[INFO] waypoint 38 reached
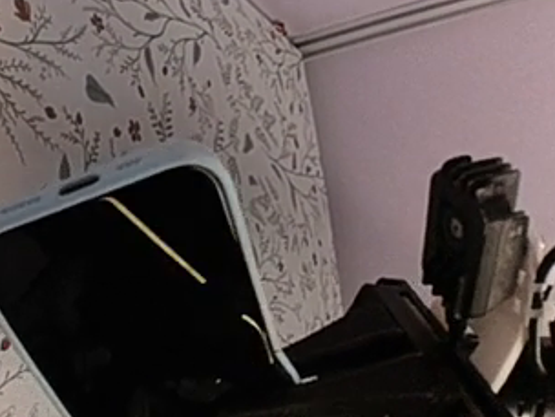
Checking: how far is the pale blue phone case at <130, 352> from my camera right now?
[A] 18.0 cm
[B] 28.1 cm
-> [A] 18.0 cm
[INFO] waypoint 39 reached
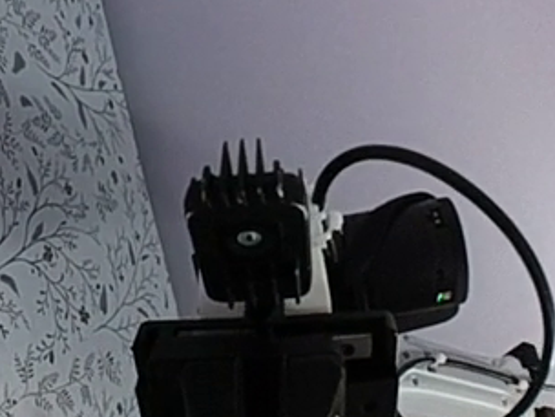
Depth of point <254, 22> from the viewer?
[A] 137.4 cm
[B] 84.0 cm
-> [B] 84.0 cm
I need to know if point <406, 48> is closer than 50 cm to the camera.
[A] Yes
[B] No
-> [B] No
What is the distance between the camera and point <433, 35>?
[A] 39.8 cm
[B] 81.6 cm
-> [B] 81.6 cm
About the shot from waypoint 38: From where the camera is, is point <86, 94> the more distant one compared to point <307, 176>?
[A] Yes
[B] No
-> [B] No
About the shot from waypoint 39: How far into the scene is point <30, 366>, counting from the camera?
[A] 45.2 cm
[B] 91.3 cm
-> [A] 45.2 cm
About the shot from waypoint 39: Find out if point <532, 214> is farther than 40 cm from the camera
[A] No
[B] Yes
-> [B] Yes
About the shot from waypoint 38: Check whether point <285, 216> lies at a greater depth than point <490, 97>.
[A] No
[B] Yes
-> [A] No
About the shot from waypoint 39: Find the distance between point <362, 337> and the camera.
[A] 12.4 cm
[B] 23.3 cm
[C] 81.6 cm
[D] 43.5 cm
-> [B] 23.3 cm
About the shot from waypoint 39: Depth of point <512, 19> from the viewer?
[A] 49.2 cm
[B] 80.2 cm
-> [B] 80.2 cm
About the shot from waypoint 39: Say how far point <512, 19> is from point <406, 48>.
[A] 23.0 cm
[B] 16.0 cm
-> [B] 16.0 cm
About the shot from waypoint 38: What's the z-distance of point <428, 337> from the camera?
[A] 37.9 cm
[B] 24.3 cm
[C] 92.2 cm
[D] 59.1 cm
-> [B] 24.3 cm
